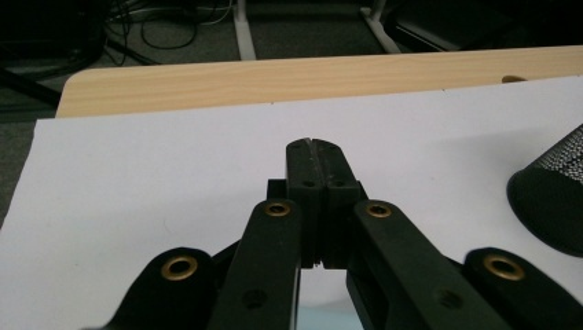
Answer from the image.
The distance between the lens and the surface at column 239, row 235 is 8 in.
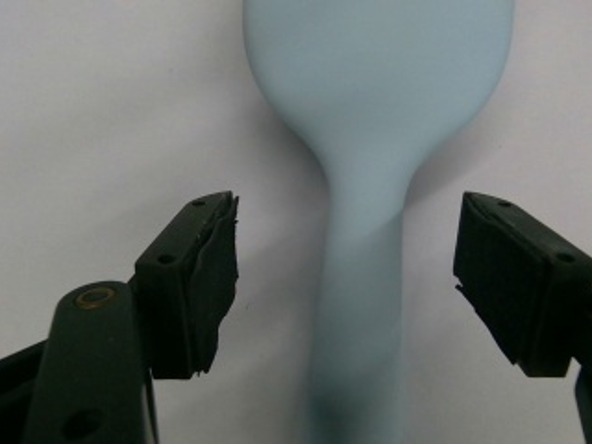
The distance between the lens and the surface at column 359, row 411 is 4 in.
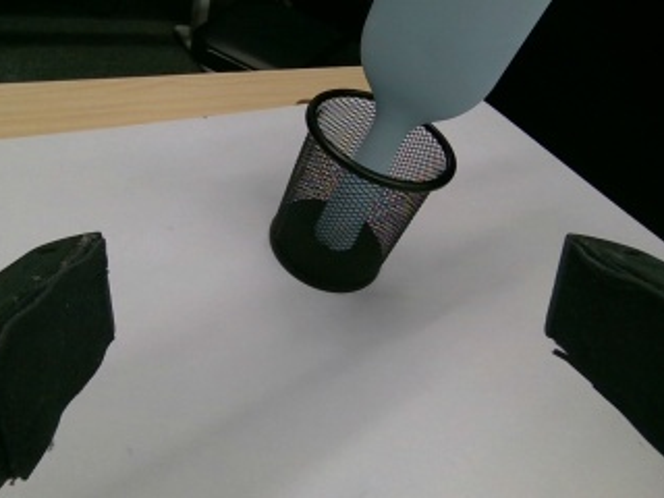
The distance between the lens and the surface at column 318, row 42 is 42 in.
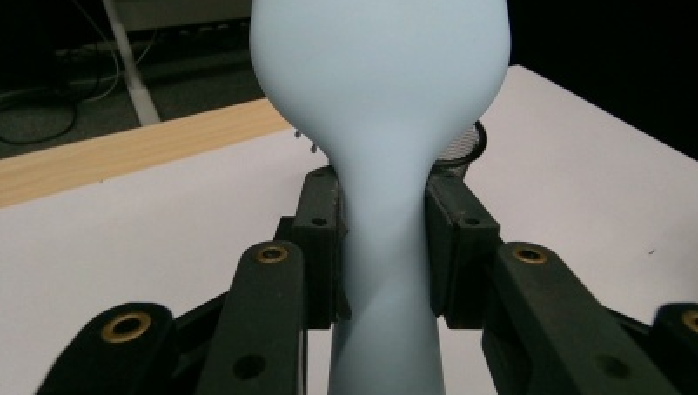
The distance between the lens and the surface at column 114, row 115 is 57 in.
